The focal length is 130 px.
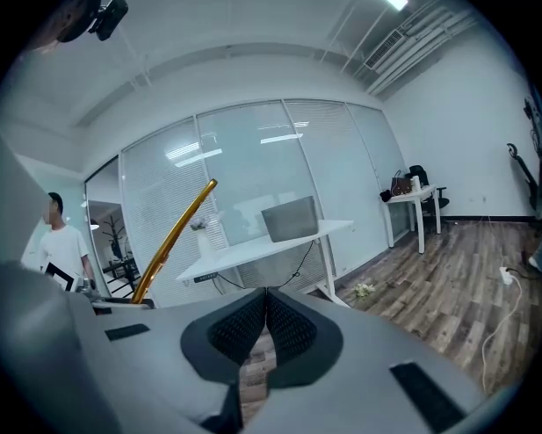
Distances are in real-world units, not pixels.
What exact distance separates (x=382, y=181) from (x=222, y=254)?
237.5cm

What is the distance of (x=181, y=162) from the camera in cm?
121.0

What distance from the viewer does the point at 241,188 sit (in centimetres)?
130.2

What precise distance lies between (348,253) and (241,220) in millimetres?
1365

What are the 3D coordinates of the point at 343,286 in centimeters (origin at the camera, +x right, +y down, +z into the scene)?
(81.6, 78.5, 129.3)

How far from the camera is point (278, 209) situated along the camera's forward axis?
0.846 m

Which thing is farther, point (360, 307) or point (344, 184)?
point (344, 184)

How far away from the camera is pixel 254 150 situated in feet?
4.375

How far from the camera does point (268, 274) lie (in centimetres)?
134.2

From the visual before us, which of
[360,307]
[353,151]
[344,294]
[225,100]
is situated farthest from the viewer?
[353,151]

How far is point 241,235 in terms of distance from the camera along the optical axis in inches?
50.76

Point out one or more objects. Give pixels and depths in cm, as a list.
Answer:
- container [291,219]: 82.7 cm

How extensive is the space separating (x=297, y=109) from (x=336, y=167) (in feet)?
3.009

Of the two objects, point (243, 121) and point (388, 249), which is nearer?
point (243, 121)

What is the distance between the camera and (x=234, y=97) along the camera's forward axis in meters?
1.311

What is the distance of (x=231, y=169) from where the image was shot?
128.8 centimetres

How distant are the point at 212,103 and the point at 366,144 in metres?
2.238

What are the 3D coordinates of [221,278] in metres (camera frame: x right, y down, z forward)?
(-0.510, 0.644, 1.256)
